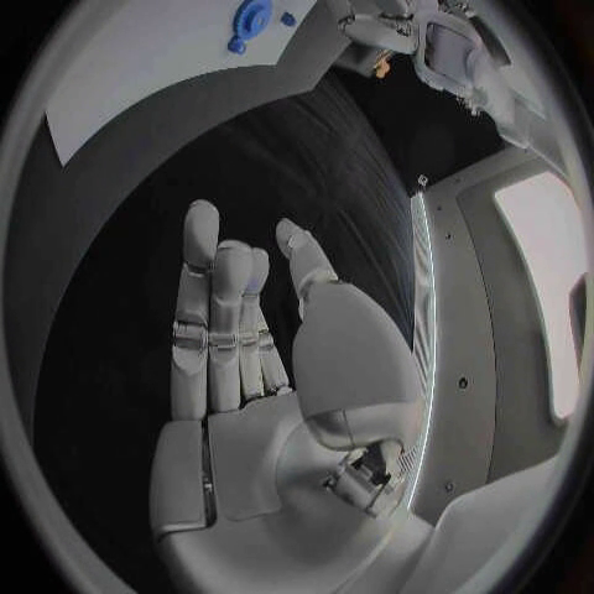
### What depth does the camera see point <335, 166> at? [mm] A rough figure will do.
1051

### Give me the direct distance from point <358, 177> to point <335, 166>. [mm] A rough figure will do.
322

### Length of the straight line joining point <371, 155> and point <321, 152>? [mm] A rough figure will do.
1144

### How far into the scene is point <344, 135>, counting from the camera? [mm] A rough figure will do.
1265

